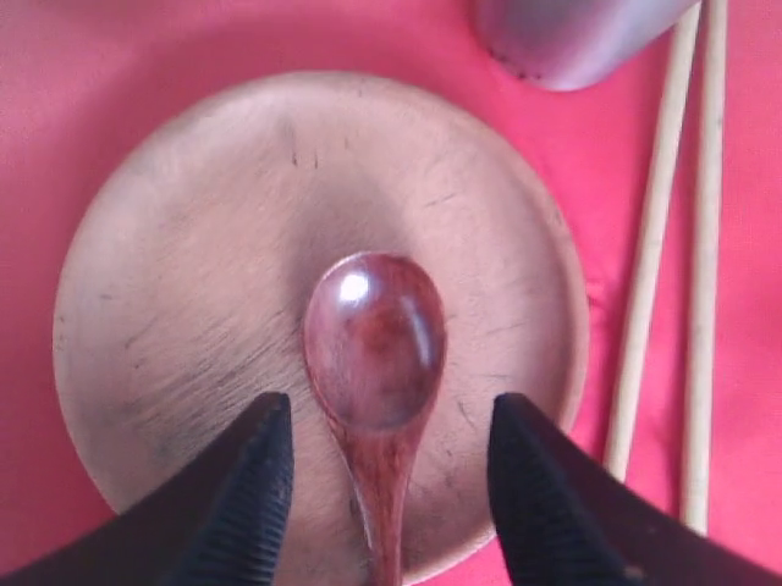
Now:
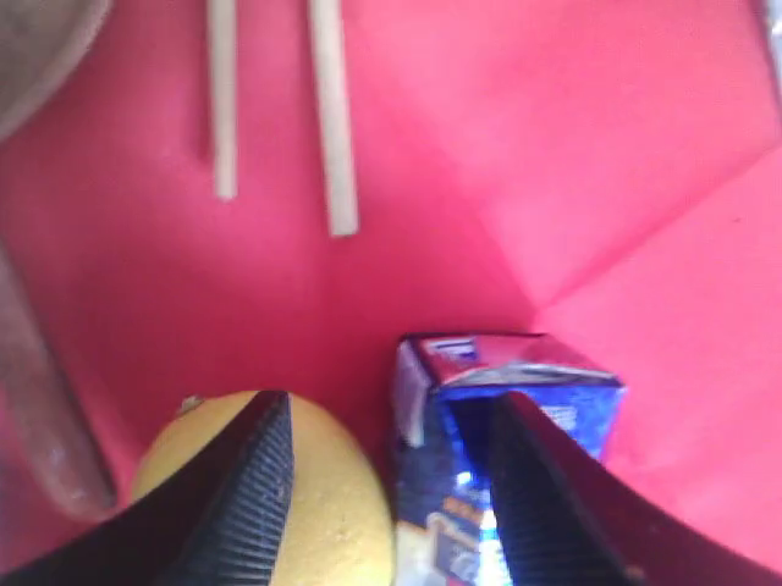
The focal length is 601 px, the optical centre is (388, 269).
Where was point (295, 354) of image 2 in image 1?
out of view
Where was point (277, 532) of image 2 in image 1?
on the gripper
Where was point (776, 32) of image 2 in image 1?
out of view
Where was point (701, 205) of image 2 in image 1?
out of view
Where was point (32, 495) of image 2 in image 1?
out of view
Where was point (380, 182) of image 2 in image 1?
out of view
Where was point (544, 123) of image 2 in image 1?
out of view
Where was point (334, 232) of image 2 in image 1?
out of view
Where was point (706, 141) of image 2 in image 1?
out of view
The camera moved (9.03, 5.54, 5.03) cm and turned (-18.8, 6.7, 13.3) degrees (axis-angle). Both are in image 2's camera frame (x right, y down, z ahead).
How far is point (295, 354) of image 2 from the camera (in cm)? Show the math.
Match in image 1: out of view, so can't triangulate
Estimated depth ≈ 16.2 cm
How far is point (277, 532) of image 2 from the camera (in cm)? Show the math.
Match in image 1: it moves with the camera, so can't triangulate
Estimated depth ≈ 10.7 cm
